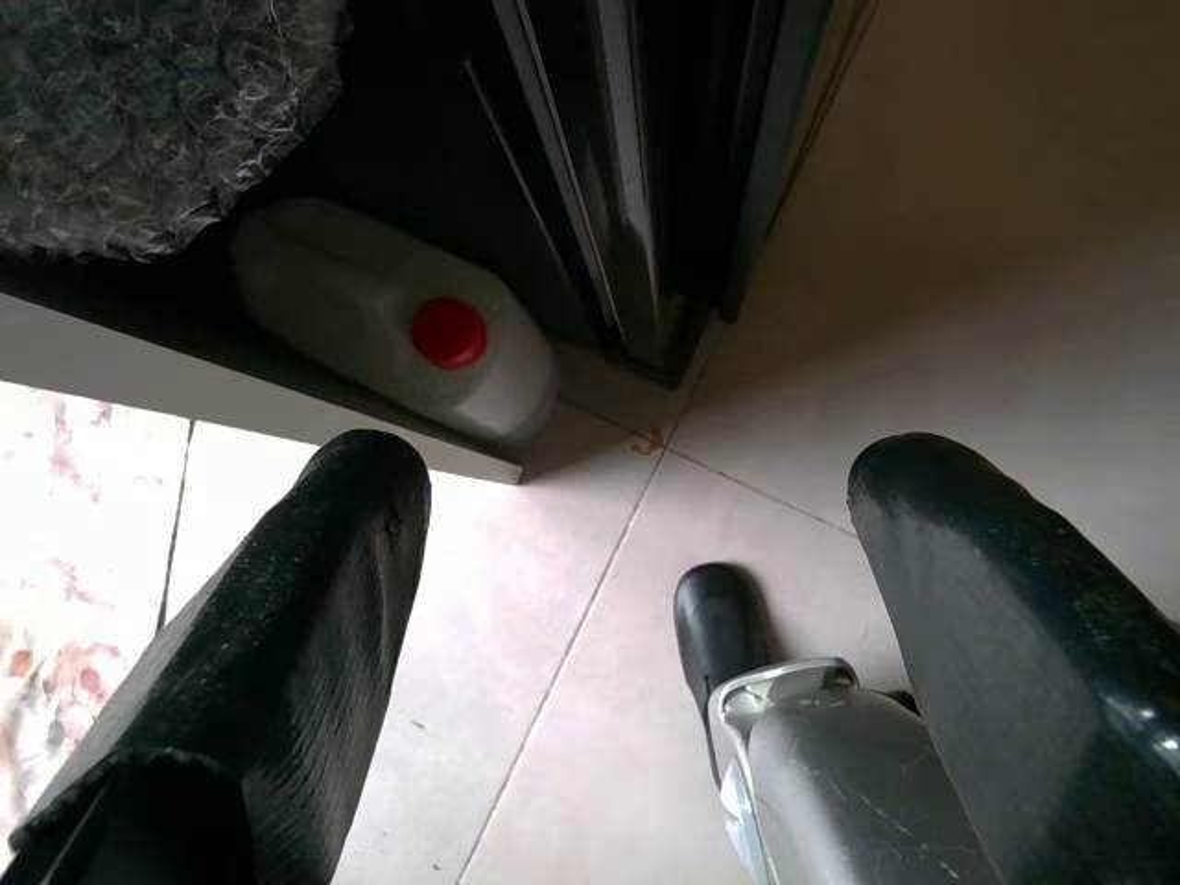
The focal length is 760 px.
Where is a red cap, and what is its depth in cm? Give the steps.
Location: (448, 332)
Endpoints: (412, 333), (485, 333)
Size in the image = 485 - 412 = 73 px
Physical size ~ 4.2 cm
Distance = focal length * physical size / size in the image = 760 * 4.2 / 73 = 43.7 cm
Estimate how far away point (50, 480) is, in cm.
73.6
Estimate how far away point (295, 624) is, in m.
0.062
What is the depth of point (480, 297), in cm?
45.2
